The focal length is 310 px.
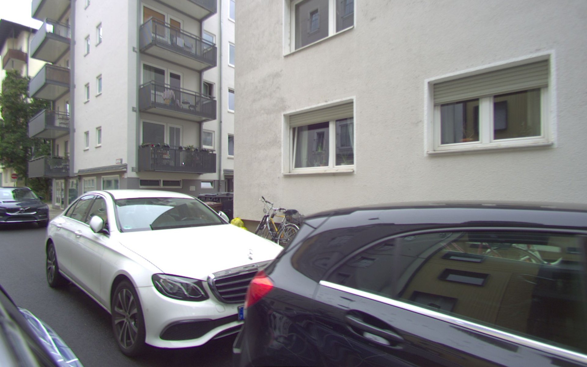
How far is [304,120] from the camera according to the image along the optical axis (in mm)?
7185

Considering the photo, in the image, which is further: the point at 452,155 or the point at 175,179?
the point at 175,179

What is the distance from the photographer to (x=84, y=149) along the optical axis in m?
18.2

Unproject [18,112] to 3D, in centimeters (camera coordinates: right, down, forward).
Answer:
(-2723, -687, 3066)

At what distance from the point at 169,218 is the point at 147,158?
380 inches

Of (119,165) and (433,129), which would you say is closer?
(433,129)

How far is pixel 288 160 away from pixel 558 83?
198 inches

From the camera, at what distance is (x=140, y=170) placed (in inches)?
555

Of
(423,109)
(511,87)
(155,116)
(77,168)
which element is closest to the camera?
(511,87)

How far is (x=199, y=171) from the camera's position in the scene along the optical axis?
1527cm

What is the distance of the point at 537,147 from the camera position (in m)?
4.16

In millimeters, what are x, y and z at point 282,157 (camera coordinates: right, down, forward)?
(-156, -581, 7375)

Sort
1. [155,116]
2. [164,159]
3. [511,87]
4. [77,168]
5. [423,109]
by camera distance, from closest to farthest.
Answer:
[511,87] < [423,109] < [164,159] < [155,116] < [77,168]

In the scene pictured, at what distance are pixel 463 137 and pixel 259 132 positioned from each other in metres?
4.69

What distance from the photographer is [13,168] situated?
30318mm

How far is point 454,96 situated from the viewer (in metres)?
5.00

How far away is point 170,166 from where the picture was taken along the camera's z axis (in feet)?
49.4

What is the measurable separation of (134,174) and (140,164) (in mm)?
664

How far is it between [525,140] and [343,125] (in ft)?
19.4

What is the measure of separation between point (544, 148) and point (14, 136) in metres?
40.3

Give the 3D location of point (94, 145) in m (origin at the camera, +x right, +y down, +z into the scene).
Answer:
(-10.78, -2.02, 16.95)

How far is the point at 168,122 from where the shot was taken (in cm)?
1561

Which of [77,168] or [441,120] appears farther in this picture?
[77,168]
